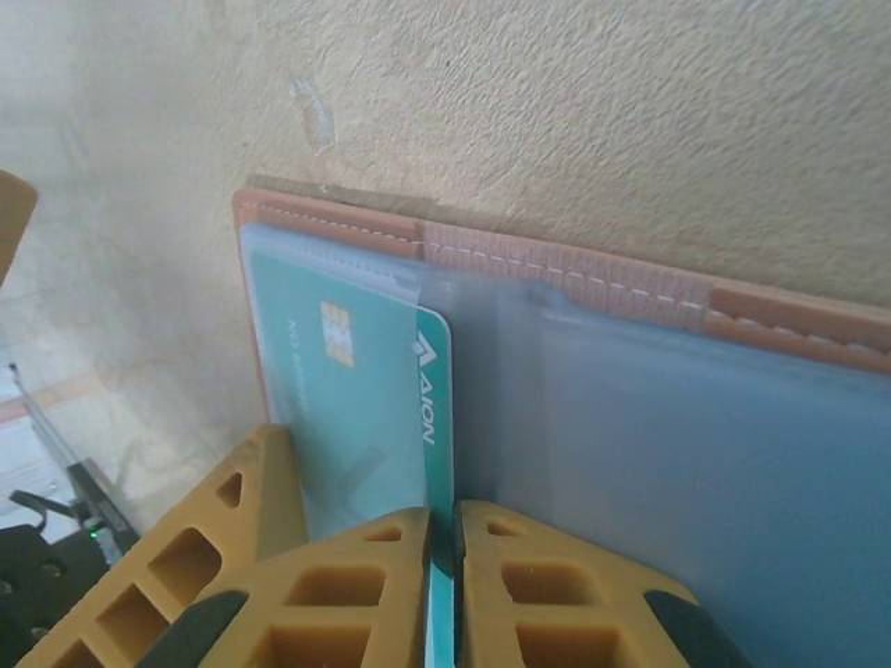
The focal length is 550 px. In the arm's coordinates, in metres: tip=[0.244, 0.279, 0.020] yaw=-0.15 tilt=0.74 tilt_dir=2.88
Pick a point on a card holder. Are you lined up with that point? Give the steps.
Card holder: at (780, 459)
Going straight down, the gripper lands at: (483, 499)
Error right in the image ≈ 0.044 m
Error up in the image ≈ 0.033 m
Image right, in the arm's axes = (cos(yaw), sin(yaw)) = (cos(-0.15), sin(-0.15)) = (0.989, -0.149)
Image up, in the arm's axes = (-sin(yaw), cos(yaw)) = (0.149, 0.989)
Move = error right · image right + error up · image up = 0.044 · (0.989, -0.149) + 0.033 · (0.149, 0.989) = (0.048, 0.026) m
New position = tip + move = (0.244, 0.279) + (0.048, 0.026) = (0.292, 0.305) m
Length of the move = √(0.048² + 0.026²) = 0.055 m
Lined up (within 0.02 m)? 0.055 ≥ 0.02, so no
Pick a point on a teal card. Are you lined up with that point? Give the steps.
Teal card: at (348, 376)
Going straight down, the gripper lands at: (483, 499)
Error right in the image ≈ -0.022 m
Error up in the image ≈ 0.023 m
Image right, in the arm's axes = (cos(yaw), sin(yaw)) = (cos(-0.15), sin(-0.15)) = (0.989, -0.149)
Image up, in the arm's axes = (-sin(yaw), cos(yaw)) = (0.149, 0.989)
Move = error right · image right + error up · image up = -0.022 · (0.989, -0.149) + 0.023 · (0.149, 0.989) = (-0.018, 0.026) m
New position = tip + move = (0.244, 0.279) + (-0.018, 0.026) = (0.226, 0.305) m
Length of the move = √((-0.018)² + 0.026²) = 0.032 m
Lined up (within 0.02 m)? 0.032 ≥ 0.02, so no
